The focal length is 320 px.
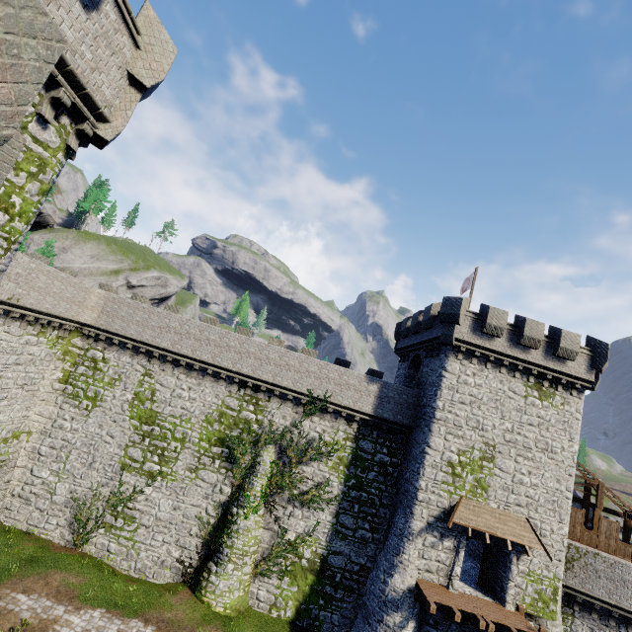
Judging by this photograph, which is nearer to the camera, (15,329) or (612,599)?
(15,329)

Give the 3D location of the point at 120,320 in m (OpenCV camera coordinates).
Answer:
(-13.93, 0.32, 22.58)

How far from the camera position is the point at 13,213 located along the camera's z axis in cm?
762

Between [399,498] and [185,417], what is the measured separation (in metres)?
15.6

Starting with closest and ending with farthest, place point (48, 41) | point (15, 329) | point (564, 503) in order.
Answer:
1. point (48, 41)
2. point (15, 329)
3. point (564, 503)

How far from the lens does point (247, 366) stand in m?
22.5

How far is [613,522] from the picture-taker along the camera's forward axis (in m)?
21.5

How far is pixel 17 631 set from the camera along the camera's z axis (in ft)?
45.7

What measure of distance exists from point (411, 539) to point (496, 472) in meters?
6.71

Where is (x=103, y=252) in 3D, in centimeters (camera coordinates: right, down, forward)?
(-3885, -1163, 5769)

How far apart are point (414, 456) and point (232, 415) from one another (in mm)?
12656

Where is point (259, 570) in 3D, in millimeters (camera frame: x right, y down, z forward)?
(-3636, 16282, 20234)

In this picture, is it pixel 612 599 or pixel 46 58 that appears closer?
pixel 46 58

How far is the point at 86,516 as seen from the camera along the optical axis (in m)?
20.3

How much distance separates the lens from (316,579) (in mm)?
20625

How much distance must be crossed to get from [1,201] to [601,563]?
3448 cm

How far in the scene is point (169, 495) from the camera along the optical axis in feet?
68.9

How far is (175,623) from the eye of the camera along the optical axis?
55.5ft

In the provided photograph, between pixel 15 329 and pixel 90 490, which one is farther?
pixel 90 490

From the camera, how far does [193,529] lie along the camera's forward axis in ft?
67.9

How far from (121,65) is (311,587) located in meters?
27.7

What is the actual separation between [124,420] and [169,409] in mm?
2996

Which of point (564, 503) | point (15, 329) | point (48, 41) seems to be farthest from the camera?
point (564, 503)
